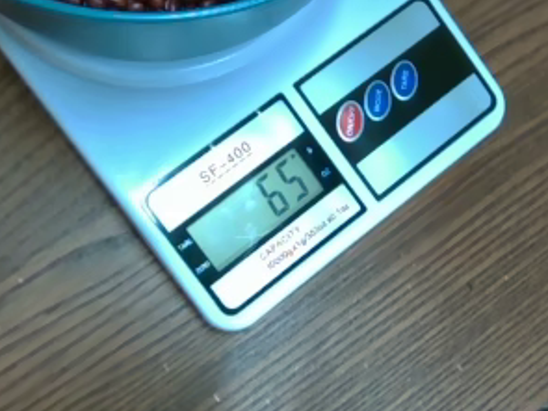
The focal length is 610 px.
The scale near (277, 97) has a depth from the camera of 23.2 centimetres.
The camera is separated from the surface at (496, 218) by 26.0 centimetres.
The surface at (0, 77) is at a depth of 23.8 centimetres.
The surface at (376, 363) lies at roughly 23.8 centimetres from the camera.
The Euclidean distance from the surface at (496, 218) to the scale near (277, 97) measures 10.7 centimetres.
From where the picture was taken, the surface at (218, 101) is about 22.7 centimetres away.
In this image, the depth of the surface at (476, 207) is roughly 26.0 centimetres.
